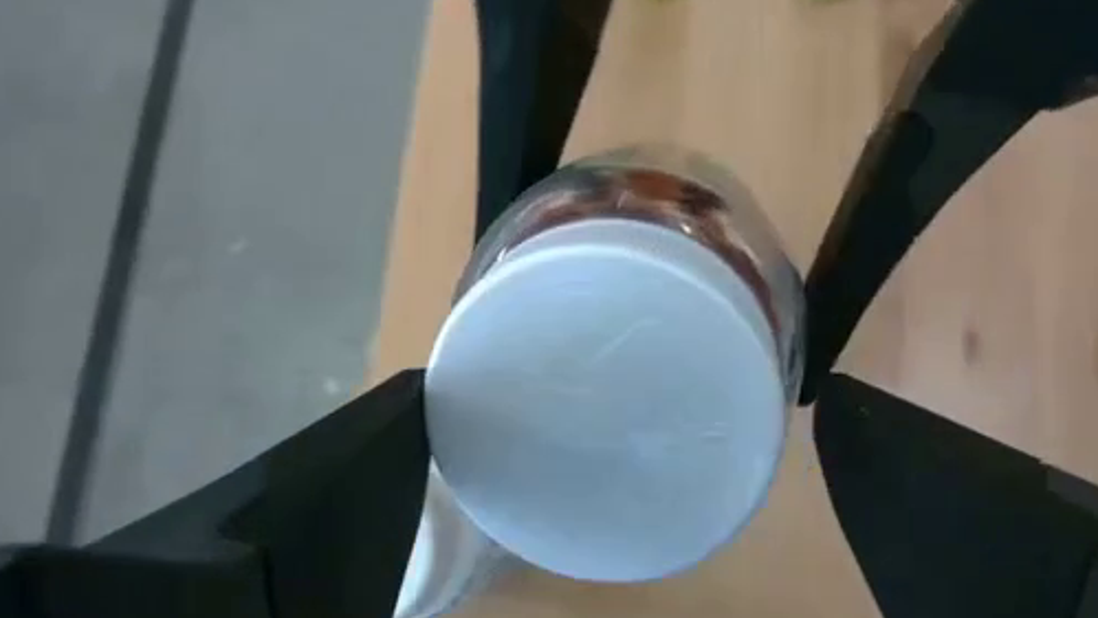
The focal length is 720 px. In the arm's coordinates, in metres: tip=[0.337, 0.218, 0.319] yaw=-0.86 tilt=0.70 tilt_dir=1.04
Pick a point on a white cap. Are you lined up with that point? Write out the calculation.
White cap: pixel (601, 423)
Spot straight below the gripper: (628, 400)
Offset right in the picture ≈ -0.001 m
Offset up in the picture ≈ -0.006 m
Picture right, in the arm's axes = (cos(yaw), sin(yaw)) = (cos(-0.86), sin(-0.86)) = (0.652, -0.758)
Picture up, in the arm's axes = (-sin(yaw), cos(yaw)) = (0.758, 0.652)
Move = offset right × picture right + offset up × picture up = -0.001 × (0.652, -0.758) + (-0.006) × (0.758, 0.652) = (-0.005, -0.003) m
New position = tip + move = (0.337, 0.218) + (-0.005, -0.003) = (0.332, 0.215) m
Length of the move = √((-0.005)² + (-0.003)²) = 0.006 m
Lined up (within 0.02 m)? 0.006 < 0.02, so yes
